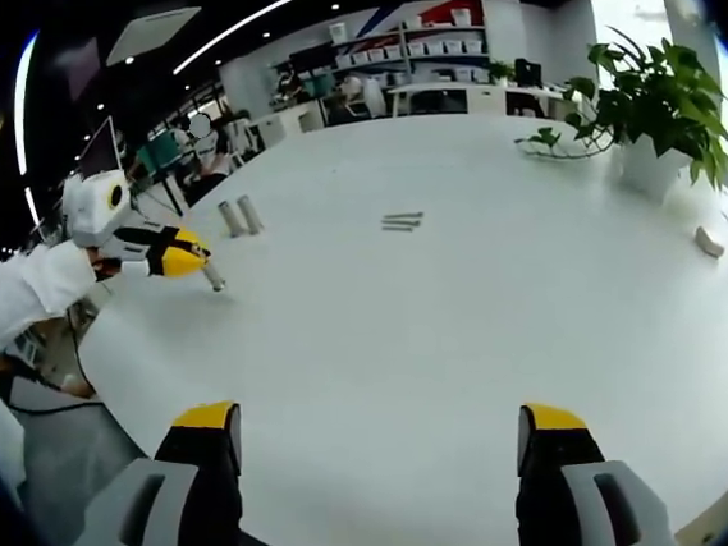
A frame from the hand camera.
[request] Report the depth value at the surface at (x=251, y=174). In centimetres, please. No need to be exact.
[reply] 75
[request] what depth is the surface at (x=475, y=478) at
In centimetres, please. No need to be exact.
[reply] 12
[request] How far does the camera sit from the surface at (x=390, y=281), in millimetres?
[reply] 269
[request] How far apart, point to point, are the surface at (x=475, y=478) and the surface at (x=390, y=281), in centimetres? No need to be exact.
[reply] 19
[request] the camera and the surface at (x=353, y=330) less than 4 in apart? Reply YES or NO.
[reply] NO
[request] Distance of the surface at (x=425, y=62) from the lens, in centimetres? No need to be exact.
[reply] 372
